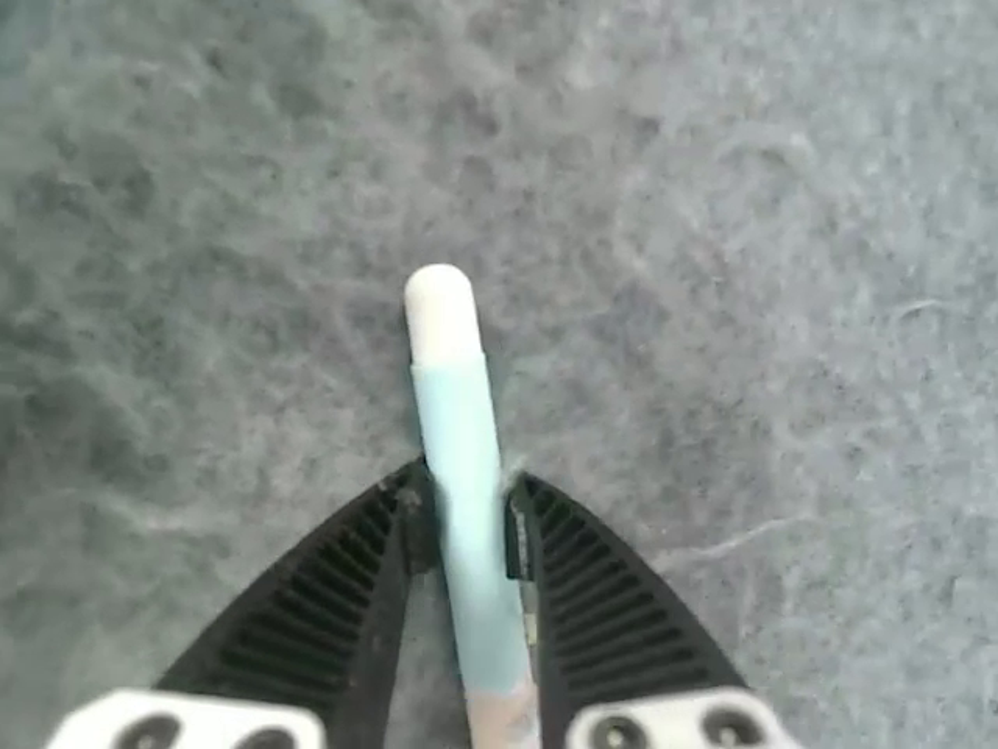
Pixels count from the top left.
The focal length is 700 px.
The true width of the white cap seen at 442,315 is 0.013 meters.
